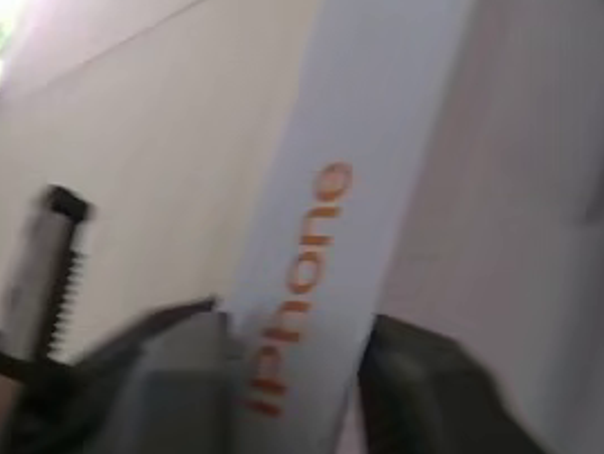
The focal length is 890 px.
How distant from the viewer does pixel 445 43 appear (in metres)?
0.097

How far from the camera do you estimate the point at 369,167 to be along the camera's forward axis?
0.319 feet

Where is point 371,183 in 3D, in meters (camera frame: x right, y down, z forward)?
(0.007, -0.005, 0.096)

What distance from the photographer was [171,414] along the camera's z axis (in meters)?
0.070

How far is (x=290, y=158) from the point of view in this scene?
0.104 m

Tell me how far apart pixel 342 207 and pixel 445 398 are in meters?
0.028

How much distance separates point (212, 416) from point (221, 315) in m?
0.028

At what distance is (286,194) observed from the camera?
0.337 feet

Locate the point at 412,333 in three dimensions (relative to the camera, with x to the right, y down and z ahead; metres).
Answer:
(0.011, 0.011, 0.089)

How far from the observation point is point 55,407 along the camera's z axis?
180mm

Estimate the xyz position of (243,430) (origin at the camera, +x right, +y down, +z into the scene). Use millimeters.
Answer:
(-6, 22, 93)

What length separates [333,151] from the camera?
0.101 m

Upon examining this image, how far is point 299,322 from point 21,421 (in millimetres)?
101

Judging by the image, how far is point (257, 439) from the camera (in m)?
0.092

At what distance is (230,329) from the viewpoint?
0.319ft
